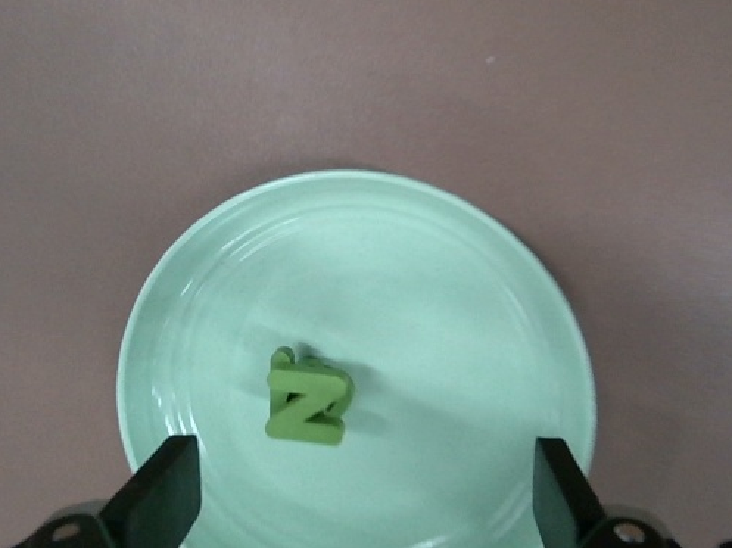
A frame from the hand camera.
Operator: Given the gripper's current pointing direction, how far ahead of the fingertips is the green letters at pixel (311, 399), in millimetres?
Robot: About 77 millimetres.
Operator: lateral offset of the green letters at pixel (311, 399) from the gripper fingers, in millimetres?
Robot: 28 millimetres to the left.
